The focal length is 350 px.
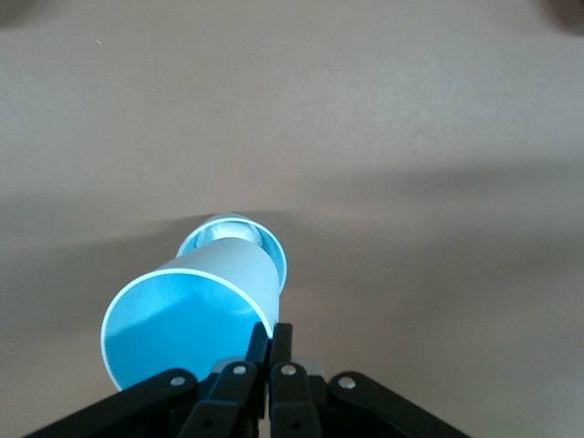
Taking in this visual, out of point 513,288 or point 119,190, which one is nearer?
point 119,190

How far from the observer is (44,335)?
305mm

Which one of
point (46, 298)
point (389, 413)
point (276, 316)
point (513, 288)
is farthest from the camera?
point (513, 288)

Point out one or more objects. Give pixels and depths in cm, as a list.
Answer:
- tilted light-blue cup (187, 315): 19.8 cm

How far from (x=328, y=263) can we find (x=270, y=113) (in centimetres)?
15.0

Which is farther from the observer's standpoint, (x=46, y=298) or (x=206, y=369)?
(x=46, y=298)

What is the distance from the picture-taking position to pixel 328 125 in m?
0.319

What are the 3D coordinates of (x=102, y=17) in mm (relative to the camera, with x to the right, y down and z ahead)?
(-146, -156, 266)

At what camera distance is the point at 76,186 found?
0.286 m

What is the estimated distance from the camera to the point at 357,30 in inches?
12.09

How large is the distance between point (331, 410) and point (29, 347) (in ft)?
1.033

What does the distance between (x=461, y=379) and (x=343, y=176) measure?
0.283 meters

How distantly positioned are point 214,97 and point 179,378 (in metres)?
0.241

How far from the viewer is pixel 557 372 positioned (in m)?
0.442

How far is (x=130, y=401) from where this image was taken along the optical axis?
100 mm

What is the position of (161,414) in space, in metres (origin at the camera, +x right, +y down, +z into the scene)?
(-0.039, 0.055, 0.101)

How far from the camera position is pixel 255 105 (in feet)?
0.991

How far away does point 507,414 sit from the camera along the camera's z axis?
0.439 metres
